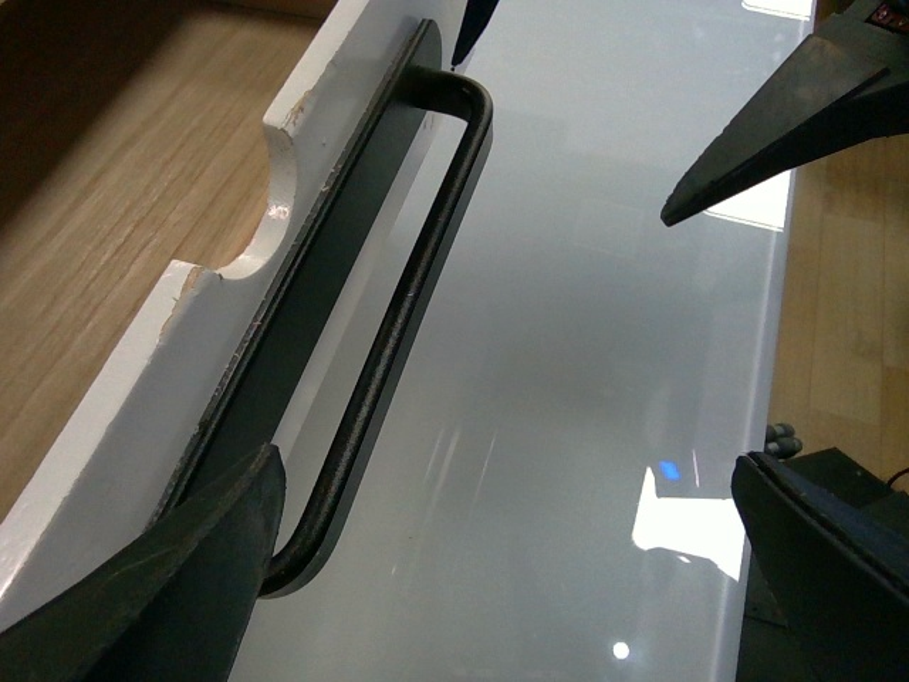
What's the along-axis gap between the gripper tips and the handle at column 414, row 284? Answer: Estimated 5.7 cm.
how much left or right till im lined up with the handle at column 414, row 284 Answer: I'd say 1.9 cm left.
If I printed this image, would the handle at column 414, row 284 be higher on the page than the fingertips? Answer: Yes.
